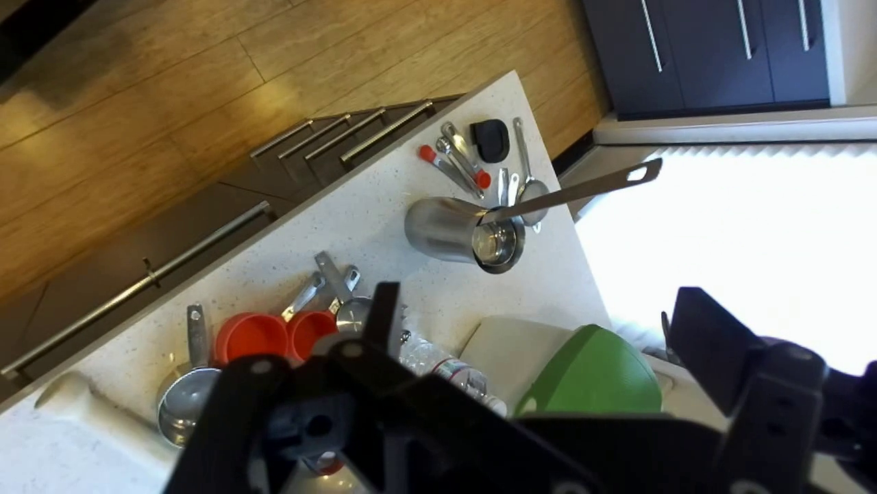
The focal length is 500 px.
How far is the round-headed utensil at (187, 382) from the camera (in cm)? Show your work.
Physical span ~ 11.8 cm
Opposite edges: (168, 440), (206, 330)
Span in the image = sqrt((206 - 168)**2 + (440 - 330)**2) = 116 px
Distance from the camera = focal length * physical span / span in the image = 500 * 11.8 / 116 = 50.9 cm
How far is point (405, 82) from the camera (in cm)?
162.3
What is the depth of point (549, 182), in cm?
82.0
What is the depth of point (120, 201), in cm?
121.5
